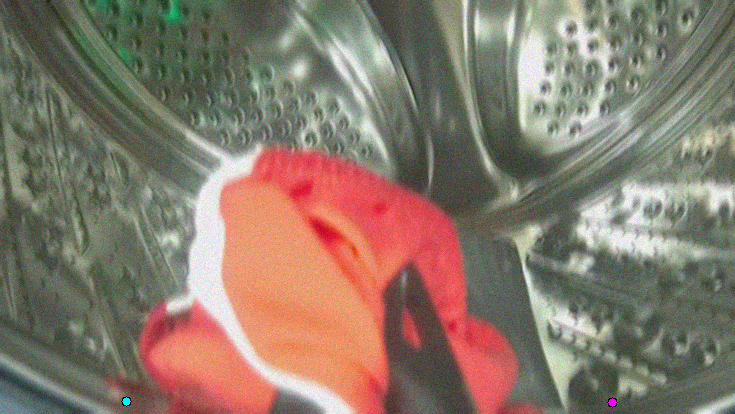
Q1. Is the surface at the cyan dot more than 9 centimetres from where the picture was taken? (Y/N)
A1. Y

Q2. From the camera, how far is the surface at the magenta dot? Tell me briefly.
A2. I'd estimate 20.3 centimetres.

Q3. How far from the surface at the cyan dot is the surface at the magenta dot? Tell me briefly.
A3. Looks like 17.5 centimetres.

